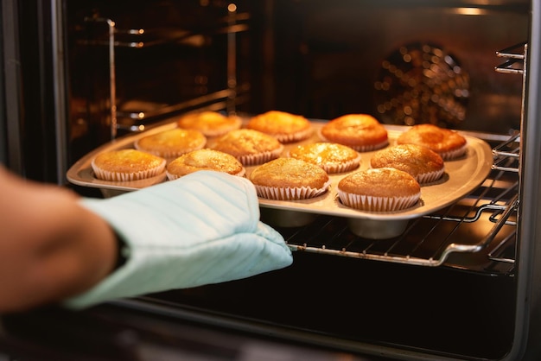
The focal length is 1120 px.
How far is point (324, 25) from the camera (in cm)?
134.2
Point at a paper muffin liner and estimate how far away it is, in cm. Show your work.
Pixel: (378, 202)
Edges: (340, 199), (415, 203)
Size in pixels = √((415 − 340)² + (203 − 199)²) = 75 px
Physical size ≈ 7.0 cm
Distance from the camera = focal length × physical size / size in pixels = 1120 × 7.0 / 75 = 104.5 cm
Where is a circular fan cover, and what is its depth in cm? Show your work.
Pixel: (422, 87)
Edges: (374, 83), (468, 91)
Size in pixels = √((468 − 374)² + (91 − 83)²) = 94 px
Physical size ≈ 11.0 cm
Distance from the camera = focal length × physical size / size in pixels = 1120 × 11.0 / 94 = 131.1 cm
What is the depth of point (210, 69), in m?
1.39
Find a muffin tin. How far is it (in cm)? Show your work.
Pixel: (329, 200)
Edges: (66, 176), (471, 190)
Size in pixels = √((471 − 66)² + (190 − 176)²) = 405 px
Physical size ≈ 39.2 cm
Distance from the camera = focal length × physical size / size in pixels = 1120 × 39.2 / 405 = 108.4 cm
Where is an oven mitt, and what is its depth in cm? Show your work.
Pixel: (185, 237)
Edges: (64, 302), (271, 228)
Size in pixels = √((271 − 64)² + (302 − 228)²) = 220 px
Physical size ≈ 16.6 cm
Distance from the camera = focal length × physical size / size in pixels = 1120 × 16.6 / 220 = 84.5 cm
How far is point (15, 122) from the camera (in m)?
1.06
